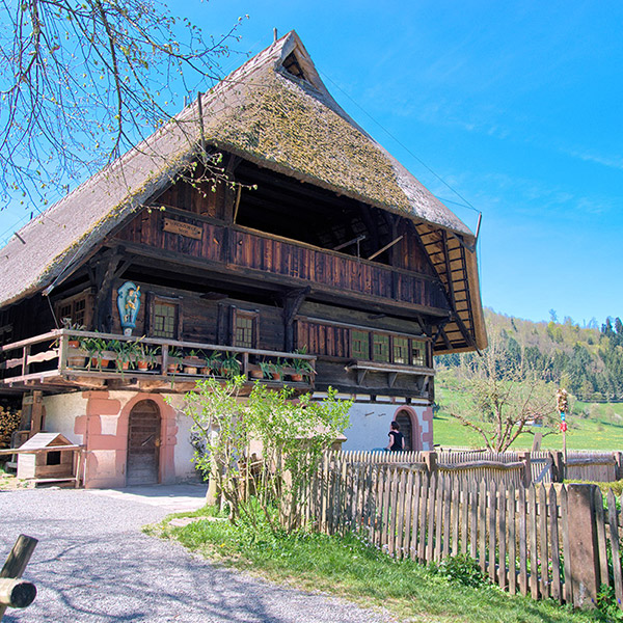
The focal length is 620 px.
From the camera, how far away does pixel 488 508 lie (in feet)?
21.7

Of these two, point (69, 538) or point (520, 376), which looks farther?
point (520, 376)

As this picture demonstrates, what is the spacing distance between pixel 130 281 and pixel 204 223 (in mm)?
2260

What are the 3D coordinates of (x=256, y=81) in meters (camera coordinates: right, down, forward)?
(-1.54, -6.51, 17.59)

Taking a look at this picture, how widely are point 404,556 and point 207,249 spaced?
9512 mm

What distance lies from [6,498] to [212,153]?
336 inches

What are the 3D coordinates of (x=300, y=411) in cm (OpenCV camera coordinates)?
(-14, 133, 824)

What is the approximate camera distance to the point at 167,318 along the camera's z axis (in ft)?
49.9

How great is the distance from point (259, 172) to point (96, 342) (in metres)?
6.97

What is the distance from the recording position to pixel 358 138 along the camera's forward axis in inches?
767

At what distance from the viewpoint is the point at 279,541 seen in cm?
757

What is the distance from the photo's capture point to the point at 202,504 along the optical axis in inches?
433

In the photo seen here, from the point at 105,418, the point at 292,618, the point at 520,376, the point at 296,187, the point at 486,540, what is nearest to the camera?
the point at 292,618

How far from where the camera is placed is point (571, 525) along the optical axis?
595 cm

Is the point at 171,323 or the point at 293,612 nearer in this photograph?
the point at 293,612

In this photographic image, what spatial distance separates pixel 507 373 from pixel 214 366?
21.2 metres

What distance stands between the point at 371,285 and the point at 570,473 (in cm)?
746

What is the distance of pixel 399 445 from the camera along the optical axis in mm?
15172

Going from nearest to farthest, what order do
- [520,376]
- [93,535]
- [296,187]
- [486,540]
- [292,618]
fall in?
[292,618]
[486,540]
[93,535]
[296,187]
[520,376]

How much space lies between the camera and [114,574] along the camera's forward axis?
6.27m

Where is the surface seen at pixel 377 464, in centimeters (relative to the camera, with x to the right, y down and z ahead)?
(104, 242, 984)

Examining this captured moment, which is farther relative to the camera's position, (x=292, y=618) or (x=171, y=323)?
(x=171, y=323)

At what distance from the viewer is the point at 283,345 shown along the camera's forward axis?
17.4 m
